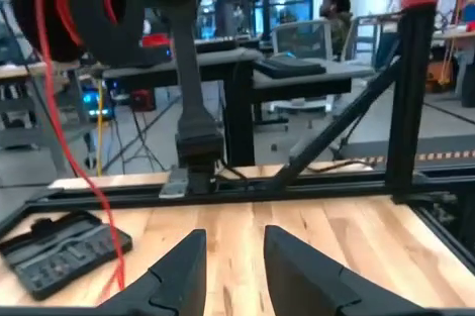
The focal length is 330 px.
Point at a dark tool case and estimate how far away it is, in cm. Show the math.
Position in the image: (67, 246)
Opposite edges: (16, 274), (104, 223)
Span in the image = sqrt((104 - 16)**2 + (274 - 223)**2) = 102 px
Actual span ~ 15.5 cm
Depth = focal length * actual span / span in the image = 330 * 15.5 / 102 = 50.1 cm
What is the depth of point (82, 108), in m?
3.202
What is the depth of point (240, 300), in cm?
39.9
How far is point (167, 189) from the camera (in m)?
0.666
